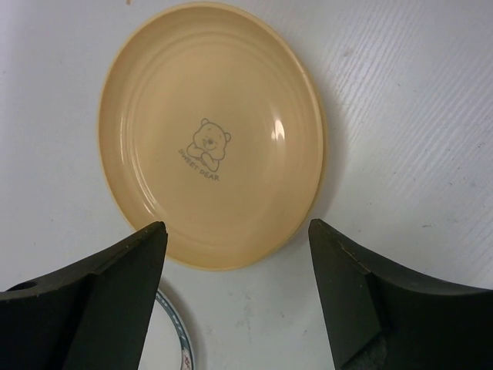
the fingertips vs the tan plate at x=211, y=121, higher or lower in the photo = lower
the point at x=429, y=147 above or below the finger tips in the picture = above
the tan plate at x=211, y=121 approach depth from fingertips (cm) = 11.7
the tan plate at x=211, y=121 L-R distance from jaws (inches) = 0.9 left
